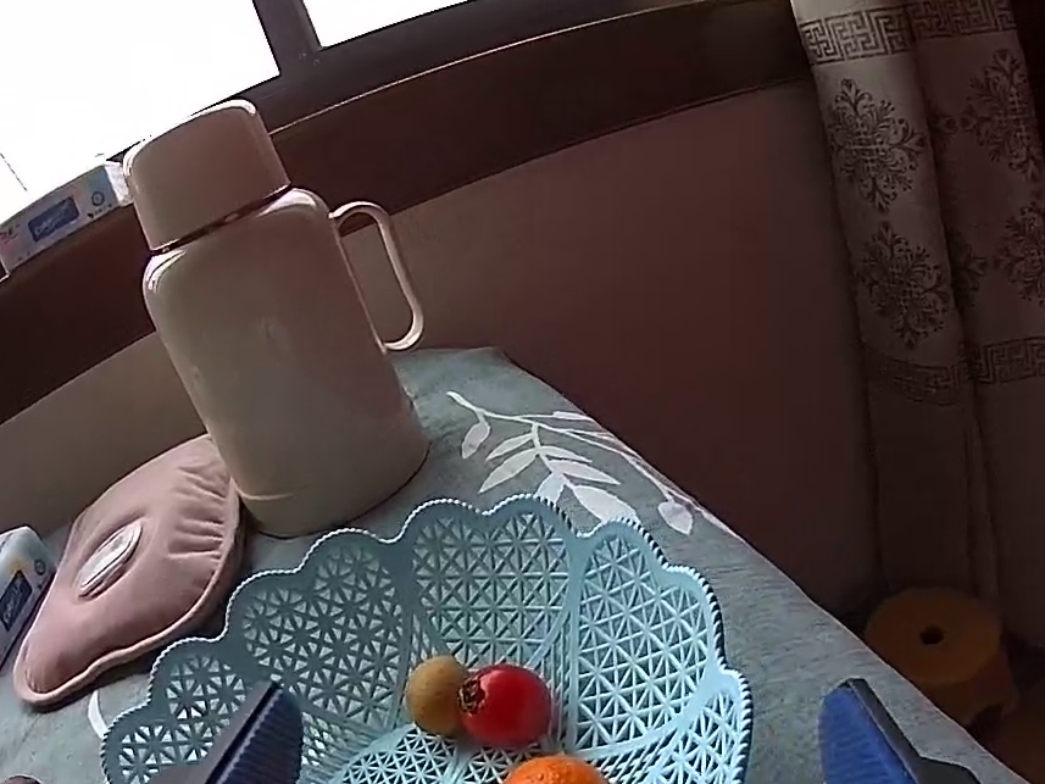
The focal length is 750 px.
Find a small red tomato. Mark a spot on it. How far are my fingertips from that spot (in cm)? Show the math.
Where the fingertips would meet: at (560, 699), depth ~ 12.9 cm
Small red tomato: at (504, 702), depth ~ 23.7 cm
Forward = object depth - fingertip depth = 23.7 - 12.9 = 10.8 cm
Right of the fingertips ~ -1.7 cm
Down from the fingertips ~ 3.2 cm
Distance = sqrt(forward**2 + right**2 + down**2) = sqrt(10.8**2 + (-1.7)**2 + 3.2**2) = 11.4 cm
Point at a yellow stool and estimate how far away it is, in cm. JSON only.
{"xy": [938, 637], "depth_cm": 91.7}
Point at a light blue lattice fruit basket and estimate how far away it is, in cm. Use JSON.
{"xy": [626, 637], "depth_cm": 24.0}
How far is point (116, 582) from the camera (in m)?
0.38
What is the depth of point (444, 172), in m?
0.64
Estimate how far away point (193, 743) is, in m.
0.25
